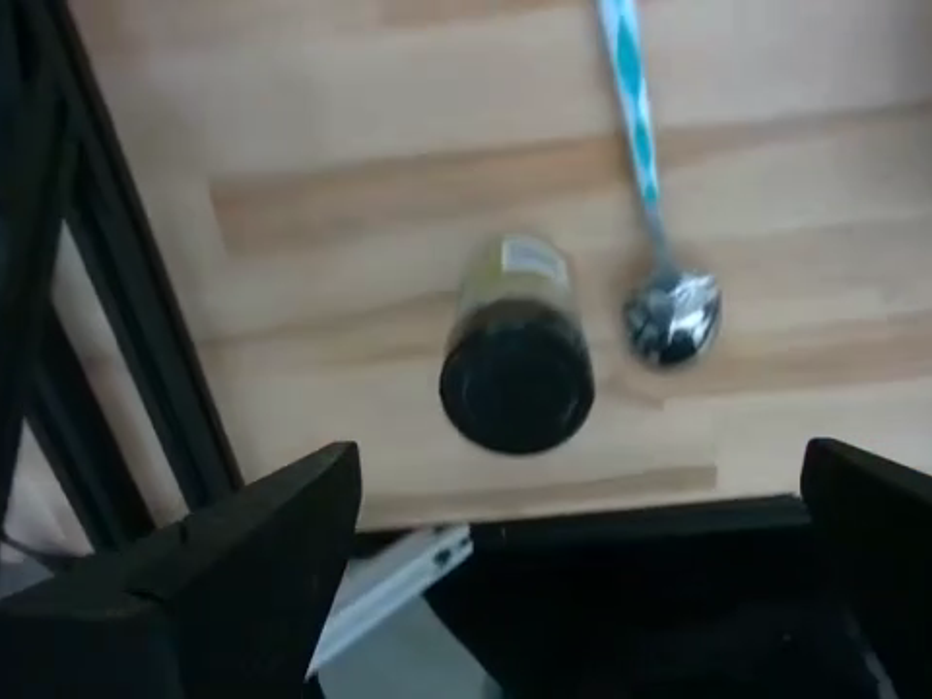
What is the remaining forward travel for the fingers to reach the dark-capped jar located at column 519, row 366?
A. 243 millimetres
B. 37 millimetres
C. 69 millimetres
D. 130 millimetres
C
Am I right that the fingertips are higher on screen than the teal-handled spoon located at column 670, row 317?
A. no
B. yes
A
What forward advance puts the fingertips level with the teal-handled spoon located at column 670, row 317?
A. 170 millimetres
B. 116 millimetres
A
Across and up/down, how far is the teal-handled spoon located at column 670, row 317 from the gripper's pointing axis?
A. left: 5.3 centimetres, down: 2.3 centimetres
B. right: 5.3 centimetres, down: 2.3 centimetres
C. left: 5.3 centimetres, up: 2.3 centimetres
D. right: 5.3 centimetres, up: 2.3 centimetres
B
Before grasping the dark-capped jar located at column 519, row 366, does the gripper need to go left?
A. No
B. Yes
B
